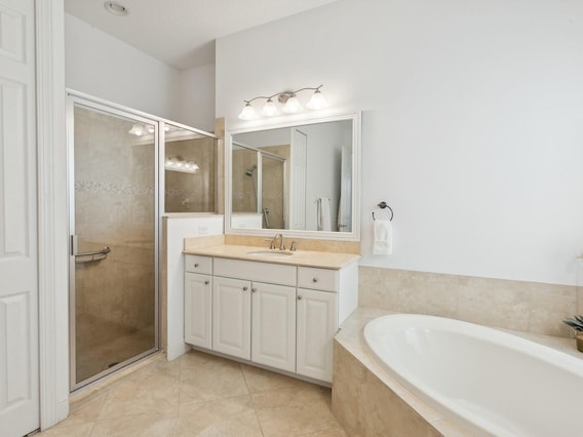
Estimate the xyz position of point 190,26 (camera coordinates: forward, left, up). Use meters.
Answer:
(2.65, 0.90, 1.72)

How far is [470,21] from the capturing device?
6.54ft

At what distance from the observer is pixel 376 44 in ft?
7.41

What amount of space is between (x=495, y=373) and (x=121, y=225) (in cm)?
259

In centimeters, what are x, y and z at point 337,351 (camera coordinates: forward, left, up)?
(178, -27, -79)

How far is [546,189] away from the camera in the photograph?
72.6 inches

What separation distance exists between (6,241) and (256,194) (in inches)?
68.3

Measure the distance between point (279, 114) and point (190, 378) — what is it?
2.24 meters

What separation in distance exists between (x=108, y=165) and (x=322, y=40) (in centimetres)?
193

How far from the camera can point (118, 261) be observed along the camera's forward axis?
7.27 ft

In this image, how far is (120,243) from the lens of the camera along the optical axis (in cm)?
223

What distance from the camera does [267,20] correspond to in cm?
261

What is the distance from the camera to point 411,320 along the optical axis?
1966mm

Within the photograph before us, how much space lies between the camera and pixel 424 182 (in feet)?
7.01

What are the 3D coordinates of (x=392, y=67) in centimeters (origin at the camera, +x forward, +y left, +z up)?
(221, -74, 112)

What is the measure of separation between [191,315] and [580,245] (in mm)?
2704

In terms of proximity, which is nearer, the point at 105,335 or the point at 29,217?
the point at 29,217

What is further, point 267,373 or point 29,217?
point 267,373

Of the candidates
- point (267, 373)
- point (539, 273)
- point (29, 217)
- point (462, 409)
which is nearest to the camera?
point (462, 409)

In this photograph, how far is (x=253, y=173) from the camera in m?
2.78

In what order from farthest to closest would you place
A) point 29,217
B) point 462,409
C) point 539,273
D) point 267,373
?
point 267,373
point 539,273
point 29,217
point 462,409

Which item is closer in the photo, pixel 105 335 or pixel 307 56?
pixel 105 335

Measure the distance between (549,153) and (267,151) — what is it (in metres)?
2.00
